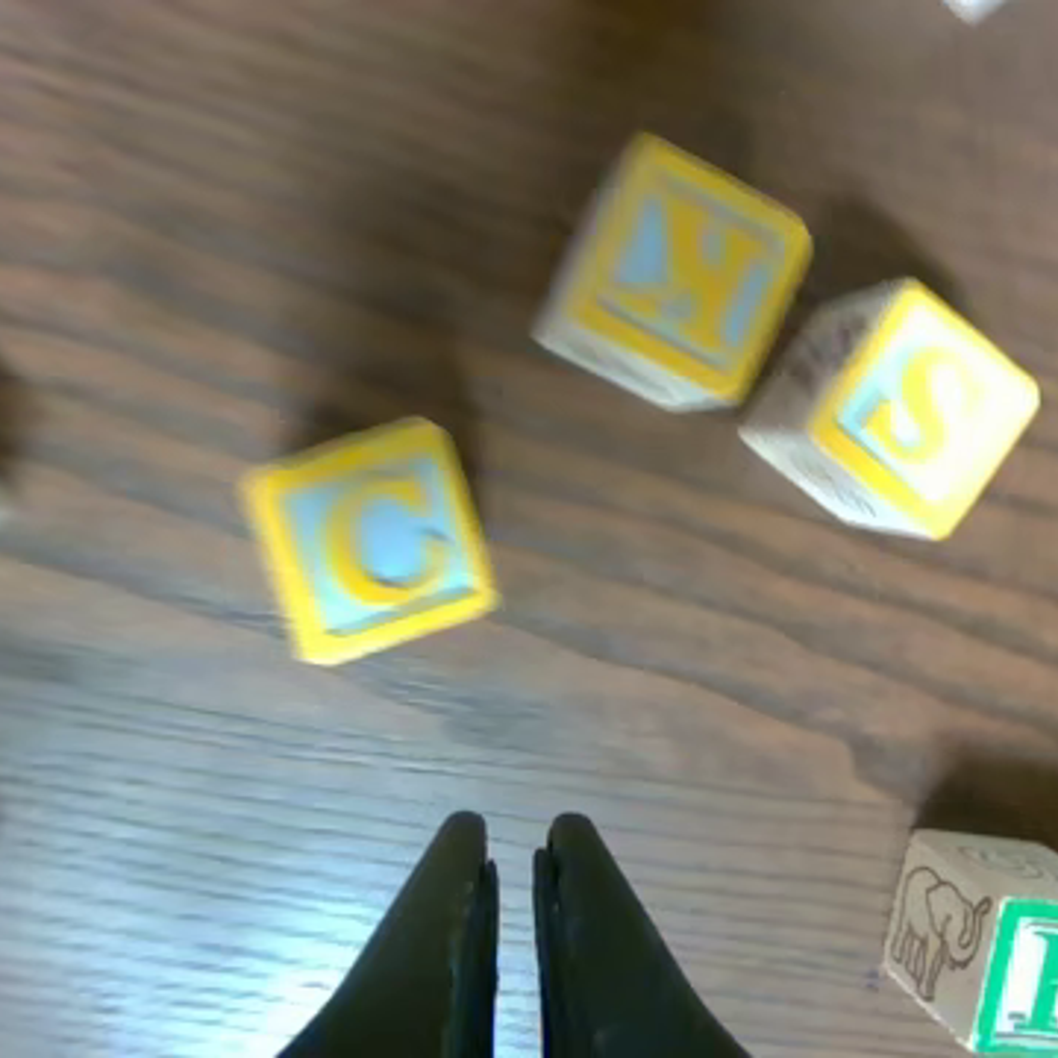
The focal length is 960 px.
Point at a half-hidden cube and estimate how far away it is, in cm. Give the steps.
Position in the image: (362, 512)
Edge pixels: (271, 574), (472, 507)
Span in the image = √((472 − 271)² + (574 − 507)²) = 212 px
Physical span ≈ 3.1 cm
Distance from the camera = focal length × physical span ÷ span in the image = 960 × 3.1 ÷ 212 = 14.0 cm
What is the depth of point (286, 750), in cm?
17.2
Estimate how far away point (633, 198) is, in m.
0.142
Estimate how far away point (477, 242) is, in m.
0.169
